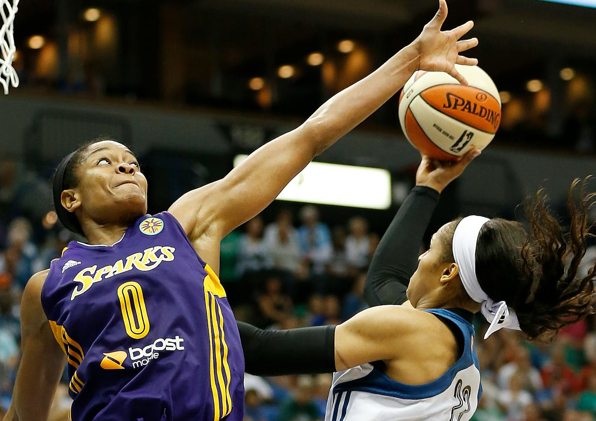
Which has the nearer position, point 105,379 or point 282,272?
point 105,379

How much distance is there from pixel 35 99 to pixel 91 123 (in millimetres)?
911

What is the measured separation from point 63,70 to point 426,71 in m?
10.4

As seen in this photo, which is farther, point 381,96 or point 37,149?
point 37,149

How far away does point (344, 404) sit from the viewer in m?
2.59

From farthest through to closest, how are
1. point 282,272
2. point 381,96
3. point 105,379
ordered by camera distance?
point 282,272 > point 381,96 > point 105,379

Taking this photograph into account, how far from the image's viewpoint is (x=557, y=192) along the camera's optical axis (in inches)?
553

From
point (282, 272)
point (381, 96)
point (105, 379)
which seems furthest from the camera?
point (282, 272)

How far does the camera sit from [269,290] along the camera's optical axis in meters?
10.1

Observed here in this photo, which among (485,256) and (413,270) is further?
(413,270)

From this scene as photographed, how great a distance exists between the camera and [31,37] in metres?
12.5

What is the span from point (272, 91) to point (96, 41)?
2784 mm

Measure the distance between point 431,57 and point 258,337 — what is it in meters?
0.99

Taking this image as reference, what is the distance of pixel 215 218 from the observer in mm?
2577

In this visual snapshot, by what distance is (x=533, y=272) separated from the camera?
255 cm

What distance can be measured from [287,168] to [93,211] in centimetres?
56

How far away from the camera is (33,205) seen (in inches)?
402

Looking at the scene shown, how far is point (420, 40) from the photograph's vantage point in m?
2.76

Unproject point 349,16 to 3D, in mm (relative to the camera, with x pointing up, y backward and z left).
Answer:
(3003, -14028, -796)

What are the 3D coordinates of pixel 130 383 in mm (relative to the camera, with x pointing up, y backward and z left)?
(-423, -2215, 411)

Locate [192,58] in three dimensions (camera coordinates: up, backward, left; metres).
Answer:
(2.30, -13.68, 1.59)

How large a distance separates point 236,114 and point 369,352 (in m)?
10.4

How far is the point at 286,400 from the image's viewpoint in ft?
27.9
